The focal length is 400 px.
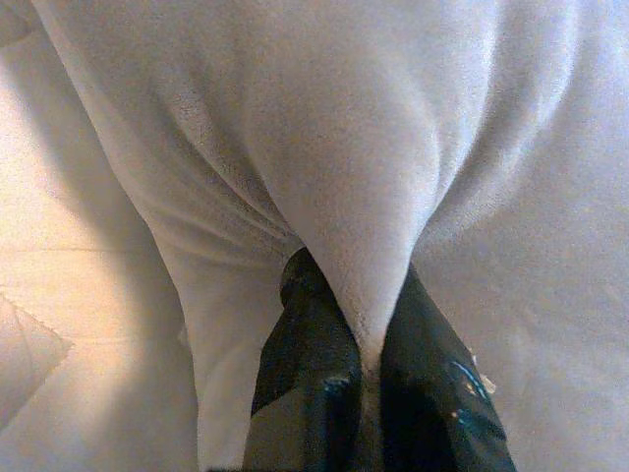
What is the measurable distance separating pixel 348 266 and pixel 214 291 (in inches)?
2.72

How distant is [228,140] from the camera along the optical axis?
8.0 cm

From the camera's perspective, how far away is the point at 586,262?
0.098 m

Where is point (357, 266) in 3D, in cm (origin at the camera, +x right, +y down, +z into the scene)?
(0.6, 0.5, 6.4)

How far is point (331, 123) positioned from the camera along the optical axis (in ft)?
0.208

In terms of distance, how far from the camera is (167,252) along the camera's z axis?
0.433 feet

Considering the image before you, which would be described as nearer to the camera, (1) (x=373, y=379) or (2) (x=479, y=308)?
(1) (x=373, y=379)

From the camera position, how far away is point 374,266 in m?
0.064

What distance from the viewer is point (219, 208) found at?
0.326ft

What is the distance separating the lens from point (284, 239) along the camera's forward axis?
9.3cm

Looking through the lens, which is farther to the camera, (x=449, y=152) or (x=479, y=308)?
(x=479, y=308)

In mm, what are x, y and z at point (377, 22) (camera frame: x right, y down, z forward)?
(10, -36, 66)

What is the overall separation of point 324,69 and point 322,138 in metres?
0.011

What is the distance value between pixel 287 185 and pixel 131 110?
4.3cm

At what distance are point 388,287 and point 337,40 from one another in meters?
0.040

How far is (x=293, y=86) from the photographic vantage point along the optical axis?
65 millimetres

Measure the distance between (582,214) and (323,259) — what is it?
0.231 feet

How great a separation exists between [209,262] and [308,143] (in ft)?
0.217

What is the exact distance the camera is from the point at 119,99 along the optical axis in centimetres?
8.7

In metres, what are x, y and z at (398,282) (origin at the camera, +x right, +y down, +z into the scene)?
(0.013, 0.007, 0.064)

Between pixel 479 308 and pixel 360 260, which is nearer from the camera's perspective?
pixel 360 260
